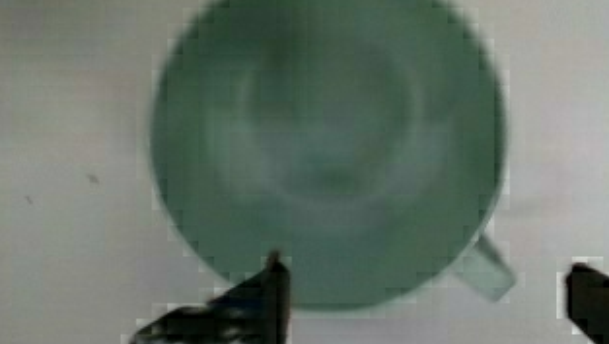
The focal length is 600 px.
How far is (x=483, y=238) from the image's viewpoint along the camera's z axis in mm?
279

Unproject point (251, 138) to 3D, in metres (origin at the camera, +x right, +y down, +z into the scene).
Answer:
(-0.025, -0.016, 0.286)

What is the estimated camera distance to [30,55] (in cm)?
28.4

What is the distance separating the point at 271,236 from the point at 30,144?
4.67 inches

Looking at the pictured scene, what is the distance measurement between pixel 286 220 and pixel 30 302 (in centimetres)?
12.0

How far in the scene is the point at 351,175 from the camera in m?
0.283

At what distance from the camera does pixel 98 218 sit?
273mm

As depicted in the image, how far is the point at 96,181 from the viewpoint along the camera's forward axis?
276mm

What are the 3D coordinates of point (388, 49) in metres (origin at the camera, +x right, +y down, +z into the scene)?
(0.040, -0.058, 0.283)

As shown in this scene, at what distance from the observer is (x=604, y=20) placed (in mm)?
293

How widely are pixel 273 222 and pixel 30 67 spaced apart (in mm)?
135

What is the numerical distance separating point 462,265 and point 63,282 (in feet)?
0.593

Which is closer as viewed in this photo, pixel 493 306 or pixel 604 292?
pixel 604 292

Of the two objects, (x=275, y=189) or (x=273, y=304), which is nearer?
(x=273, y=304)

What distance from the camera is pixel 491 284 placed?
276mm

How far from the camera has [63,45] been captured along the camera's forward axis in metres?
0.285

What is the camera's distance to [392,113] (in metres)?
0.286

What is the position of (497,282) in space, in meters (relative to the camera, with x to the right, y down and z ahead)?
(0.089, 0.051, 0.276)

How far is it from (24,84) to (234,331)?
215mm

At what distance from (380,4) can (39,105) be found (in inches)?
6.51

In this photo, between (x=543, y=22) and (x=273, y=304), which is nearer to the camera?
(x=273, y=304)
